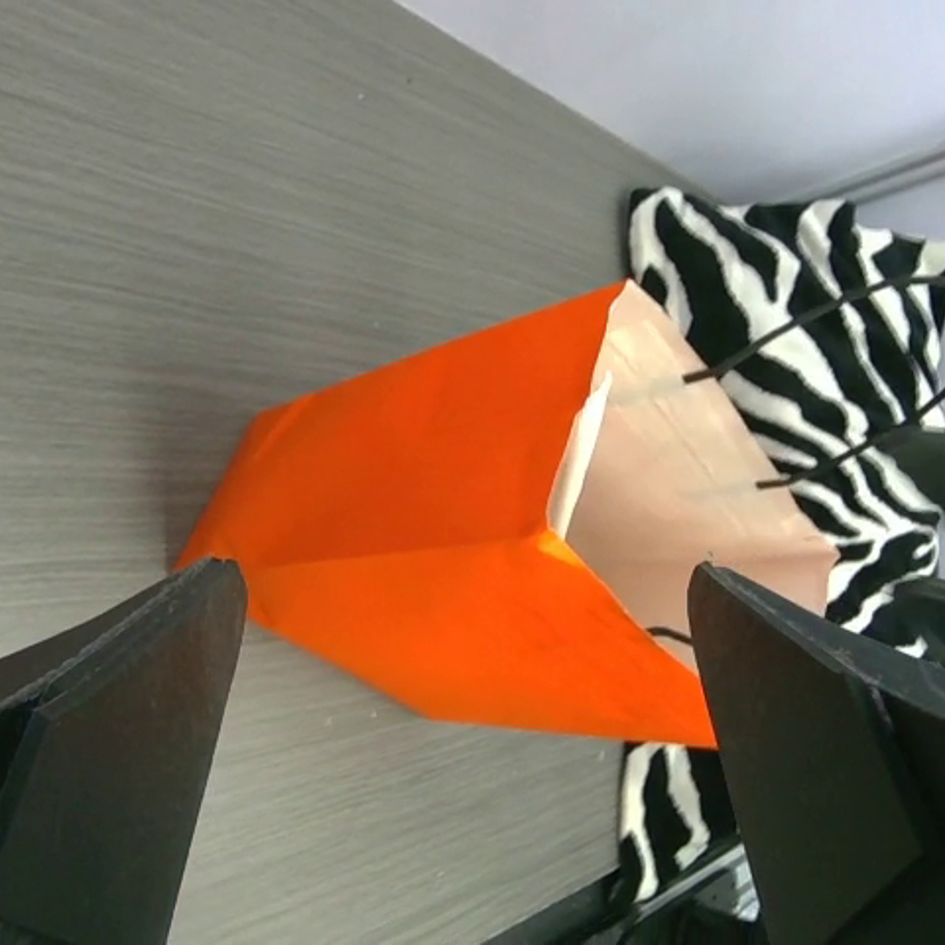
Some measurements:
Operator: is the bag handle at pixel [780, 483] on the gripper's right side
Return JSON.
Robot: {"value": true}
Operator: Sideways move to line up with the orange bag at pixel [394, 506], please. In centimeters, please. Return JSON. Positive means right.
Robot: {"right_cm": -2.9}
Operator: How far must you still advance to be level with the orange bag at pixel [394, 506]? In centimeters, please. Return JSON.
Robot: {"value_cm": 10.1}
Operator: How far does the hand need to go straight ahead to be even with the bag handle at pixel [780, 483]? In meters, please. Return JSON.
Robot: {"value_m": 0.143}
